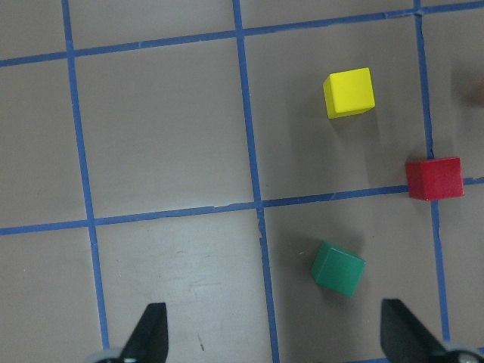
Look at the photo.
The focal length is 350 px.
Operator: In this wrist-cam shot, is the red block on the left or the right side of the fingers?
Robot: right
Operator: Please report the distance between the lens and the red block.
Robot: 430 mm
